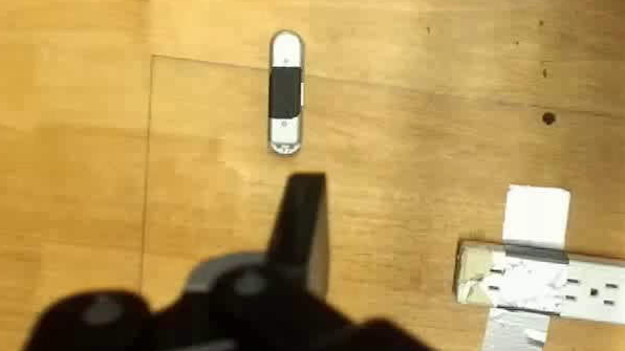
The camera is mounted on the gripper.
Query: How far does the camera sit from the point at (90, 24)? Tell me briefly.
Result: 604 mm from the camera.
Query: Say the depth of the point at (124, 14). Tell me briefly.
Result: Looks like 599 mm.
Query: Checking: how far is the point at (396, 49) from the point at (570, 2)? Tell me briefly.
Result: Somewhere around 135 mm.
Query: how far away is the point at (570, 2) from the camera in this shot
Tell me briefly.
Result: Roughly 549 mm from the viewpoint.
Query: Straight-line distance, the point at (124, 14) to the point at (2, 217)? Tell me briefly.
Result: About 188 mm apart.
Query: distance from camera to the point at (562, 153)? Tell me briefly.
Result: Approximately 565 mm.
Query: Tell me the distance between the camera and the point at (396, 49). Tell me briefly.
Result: It's roughly 573 mm from the lens.
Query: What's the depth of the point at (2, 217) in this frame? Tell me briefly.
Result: Somewhere near 639 mm.
